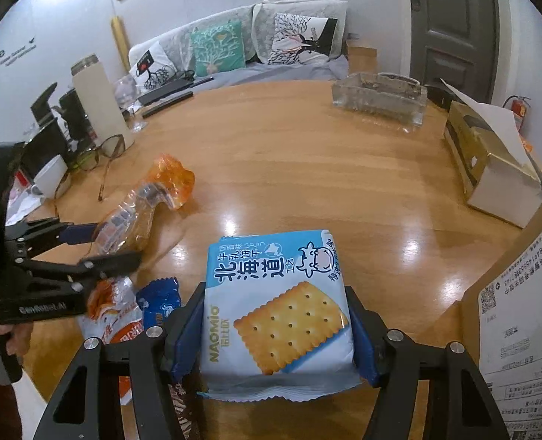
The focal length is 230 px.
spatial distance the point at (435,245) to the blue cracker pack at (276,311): 0.14 metres
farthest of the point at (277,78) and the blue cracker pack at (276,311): The point at (277,78)
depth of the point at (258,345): 0.08 metres
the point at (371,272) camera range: 0.14 metres
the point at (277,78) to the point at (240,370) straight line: 1.12 metres
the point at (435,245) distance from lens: 0.14 metres
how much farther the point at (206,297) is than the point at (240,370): 0.02 metres
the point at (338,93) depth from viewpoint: 0.31 metres
